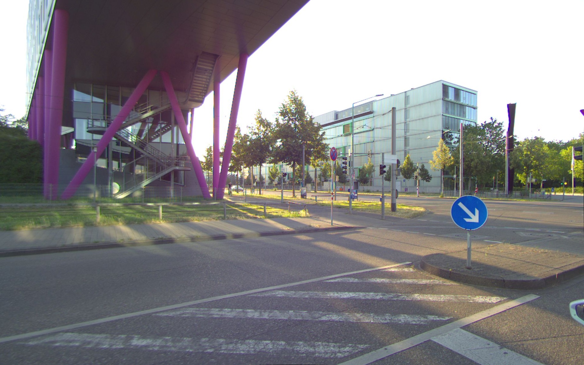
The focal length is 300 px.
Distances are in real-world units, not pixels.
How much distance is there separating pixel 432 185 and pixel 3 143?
3016 inches

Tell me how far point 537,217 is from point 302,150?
24034 mm

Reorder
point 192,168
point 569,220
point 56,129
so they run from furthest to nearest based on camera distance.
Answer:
1. point 192,168
2. point 56,129
3. point 569,220

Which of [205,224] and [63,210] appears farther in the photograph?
[63,210]

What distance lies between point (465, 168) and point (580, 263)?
198 feet

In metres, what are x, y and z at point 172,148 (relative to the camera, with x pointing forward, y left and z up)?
(31.30, 12.75, 3.62)

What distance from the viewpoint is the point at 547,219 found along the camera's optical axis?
47.2ft

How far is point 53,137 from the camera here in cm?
2169

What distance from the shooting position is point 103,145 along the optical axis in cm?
2643

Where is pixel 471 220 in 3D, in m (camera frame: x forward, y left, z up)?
(5.23, -3.10, -0.61)

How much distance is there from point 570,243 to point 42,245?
44.8 ft

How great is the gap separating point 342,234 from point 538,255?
5.11 meters

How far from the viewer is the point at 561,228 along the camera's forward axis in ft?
36.7

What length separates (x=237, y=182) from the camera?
56.7 meters

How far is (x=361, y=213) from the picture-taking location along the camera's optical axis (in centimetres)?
1729

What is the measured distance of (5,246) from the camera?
7.19m

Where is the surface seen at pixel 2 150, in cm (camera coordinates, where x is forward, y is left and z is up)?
(2865, 2786, 316)

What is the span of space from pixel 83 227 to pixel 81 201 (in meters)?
13.7

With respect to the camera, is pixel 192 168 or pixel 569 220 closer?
pixel 569 220

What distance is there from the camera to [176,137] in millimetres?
34443

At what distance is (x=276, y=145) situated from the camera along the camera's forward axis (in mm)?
40144

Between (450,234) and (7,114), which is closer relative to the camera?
(450,234)

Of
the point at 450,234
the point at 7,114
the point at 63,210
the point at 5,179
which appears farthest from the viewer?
the point at 7,114
